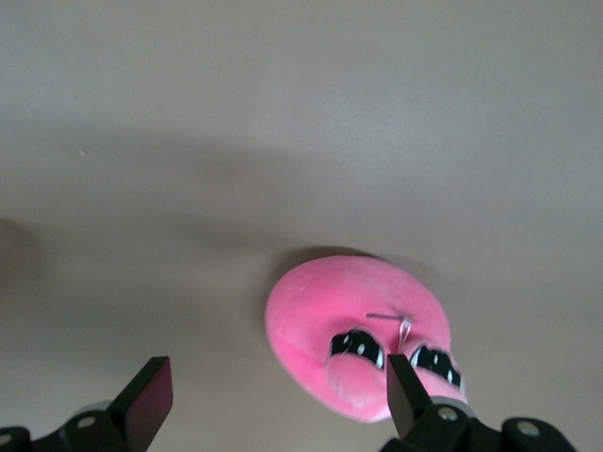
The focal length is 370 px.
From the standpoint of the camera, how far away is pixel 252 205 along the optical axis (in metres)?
0.41

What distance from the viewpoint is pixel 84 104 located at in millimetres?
387

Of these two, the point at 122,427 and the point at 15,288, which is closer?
the point at 122,427

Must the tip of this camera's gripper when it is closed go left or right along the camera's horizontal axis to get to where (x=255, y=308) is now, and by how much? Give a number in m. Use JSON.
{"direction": "left", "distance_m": 0.047}

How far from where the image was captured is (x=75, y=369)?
1.506 ft

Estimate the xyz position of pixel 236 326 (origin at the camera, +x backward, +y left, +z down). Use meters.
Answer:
(-0.445, 0.082, 0.121)

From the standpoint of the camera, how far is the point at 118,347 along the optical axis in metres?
0.45

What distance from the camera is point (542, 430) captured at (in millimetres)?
92

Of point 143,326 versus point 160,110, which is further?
point 143,326

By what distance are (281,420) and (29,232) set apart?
385 millimetres

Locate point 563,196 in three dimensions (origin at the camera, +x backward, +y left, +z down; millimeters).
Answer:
(-408, -294, -35)

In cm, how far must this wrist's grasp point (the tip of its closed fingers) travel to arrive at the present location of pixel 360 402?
12.7

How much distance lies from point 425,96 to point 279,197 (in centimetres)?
19.0

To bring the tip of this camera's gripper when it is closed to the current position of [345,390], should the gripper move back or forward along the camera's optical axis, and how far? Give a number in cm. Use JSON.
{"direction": "forward", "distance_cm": 9.4}

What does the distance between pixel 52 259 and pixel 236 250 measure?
21.8 cm

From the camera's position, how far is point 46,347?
45.2 centimetres

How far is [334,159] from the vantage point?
39.9 cm

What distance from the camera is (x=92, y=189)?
408mm

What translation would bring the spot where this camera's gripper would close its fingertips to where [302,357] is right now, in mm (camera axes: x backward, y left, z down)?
(-158, -10, 55)

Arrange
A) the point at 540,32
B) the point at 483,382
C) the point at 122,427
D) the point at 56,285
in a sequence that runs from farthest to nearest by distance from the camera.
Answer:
the point at 483,382 → the point at 56,285 → the point at 540,32 → the point at 122,427

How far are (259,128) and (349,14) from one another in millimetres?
146

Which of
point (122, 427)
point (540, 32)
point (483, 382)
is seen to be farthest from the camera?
point (483, 382)

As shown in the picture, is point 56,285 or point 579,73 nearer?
point 579,73

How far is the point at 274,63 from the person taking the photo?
37.7 cm

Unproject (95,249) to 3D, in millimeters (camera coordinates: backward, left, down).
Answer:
(-423, 243, 25)

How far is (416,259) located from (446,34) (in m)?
0.24

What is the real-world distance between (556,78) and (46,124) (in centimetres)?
54.6
